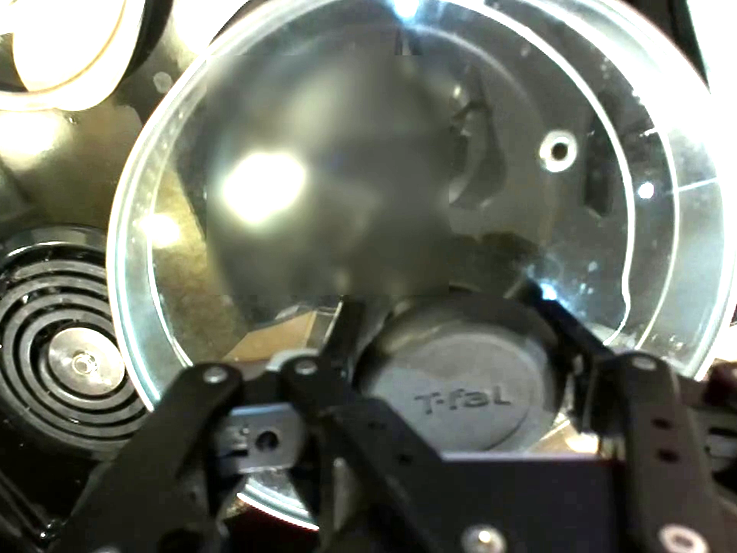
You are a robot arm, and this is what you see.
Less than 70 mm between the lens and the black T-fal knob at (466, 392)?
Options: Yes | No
No
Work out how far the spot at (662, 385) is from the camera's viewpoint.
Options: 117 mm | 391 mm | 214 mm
117 mm
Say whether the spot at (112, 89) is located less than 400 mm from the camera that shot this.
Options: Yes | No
Yes
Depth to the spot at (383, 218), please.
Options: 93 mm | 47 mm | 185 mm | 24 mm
185 mm
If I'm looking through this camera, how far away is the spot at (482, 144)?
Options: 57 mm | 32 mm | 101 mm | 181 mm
181 mm
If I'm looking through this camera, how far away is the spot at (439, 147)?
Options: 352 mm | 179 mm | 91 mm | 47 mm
179 mm
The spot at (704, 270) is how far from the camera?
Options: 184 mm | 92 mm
184 mm
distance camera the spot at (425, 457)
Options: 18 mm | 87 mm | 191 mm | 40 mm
87 mm
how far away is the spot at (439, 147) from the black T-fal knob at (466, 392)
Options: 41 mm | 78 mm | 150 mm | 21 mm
78 mm
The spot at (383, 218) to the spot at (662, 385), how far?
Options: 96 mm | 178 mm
96 mm
